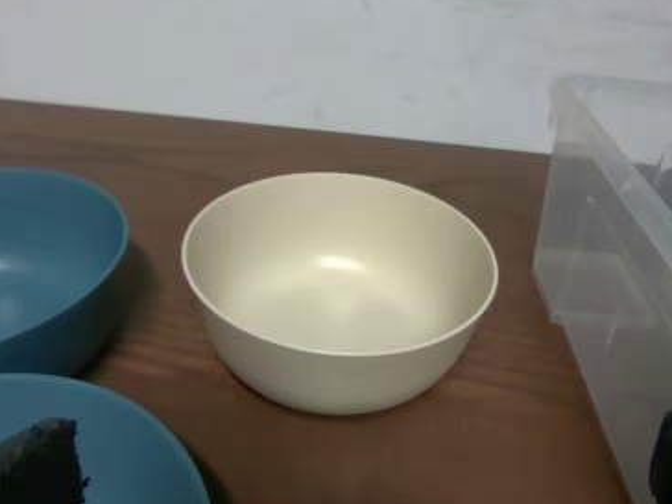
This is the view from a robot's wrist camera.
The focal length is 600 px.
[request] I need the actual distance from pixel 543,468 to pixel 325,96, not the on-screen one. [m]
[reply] approx 0.417 meters
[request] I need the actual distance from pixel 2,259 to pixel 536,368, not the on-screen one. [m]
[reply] approx 0.334 meters
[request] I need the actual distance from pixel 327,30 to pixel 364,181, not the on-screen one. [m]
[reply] approx 0.242 meters
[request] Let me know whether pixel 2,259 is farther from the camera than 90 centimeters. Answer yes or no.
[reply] No
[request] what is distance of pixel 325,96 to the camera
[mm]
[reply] I'd estimate 598 millimeters.
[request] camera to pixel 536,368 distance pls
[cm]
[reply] Looks like 34.9 centimeters.
